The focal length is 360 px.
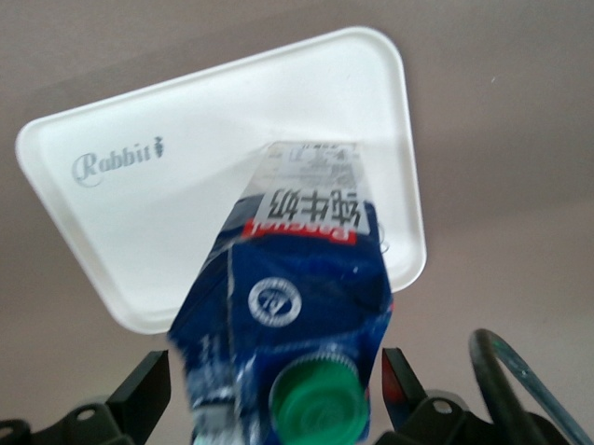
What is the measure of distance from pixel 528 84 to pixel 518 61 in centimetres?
1.9

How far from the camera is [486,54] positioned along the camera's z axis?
0.248 meters

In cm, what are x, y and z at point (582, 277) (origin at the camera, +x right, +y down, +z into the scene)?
(25.9, 5.0, 32.2)

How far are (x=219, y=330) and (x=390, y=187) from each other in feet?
0.700

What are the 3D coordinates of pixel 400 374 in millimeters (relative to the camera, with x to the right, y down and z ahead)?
(36, 53, 124)

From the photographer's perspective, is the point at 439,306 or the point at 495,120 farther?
the point at 439,306

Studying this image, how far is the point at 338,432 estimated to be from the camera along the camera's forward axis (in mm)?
110

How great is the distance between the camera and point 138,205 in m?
0.303

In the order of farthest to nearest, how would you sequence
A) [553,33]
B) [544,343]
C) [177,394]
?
1. [177,394]
2. [544,343]
3. [553,33]

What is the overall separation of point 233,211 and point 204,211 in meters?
0.142

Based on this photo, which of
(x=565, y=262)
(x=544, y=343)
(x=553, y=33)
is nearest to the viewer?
(x=553, y=33)

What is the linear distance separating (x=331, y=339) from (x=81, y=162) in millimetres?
268

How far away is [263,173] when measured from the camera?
0.724ft

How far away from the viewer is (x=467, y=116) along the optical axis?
0.874 feet

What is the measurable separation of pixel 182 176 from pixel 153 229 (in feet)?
0.191

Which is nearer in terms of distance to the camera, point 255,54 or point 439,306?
point 255,54

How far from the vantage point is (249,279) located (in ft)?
0.401

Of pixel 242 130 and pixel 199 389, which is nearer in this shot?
pixel 199 389

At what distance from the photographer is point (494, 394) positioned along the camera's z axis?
3.85 inches

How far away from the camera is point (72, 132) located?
27.9 centimetres

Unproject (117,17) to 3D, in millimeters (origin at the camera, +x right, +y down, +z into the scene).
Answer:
(-125, -142, 249)

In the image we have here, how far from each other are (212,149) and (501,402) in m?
0.245

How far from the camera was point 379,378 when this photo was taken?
15.19 inches
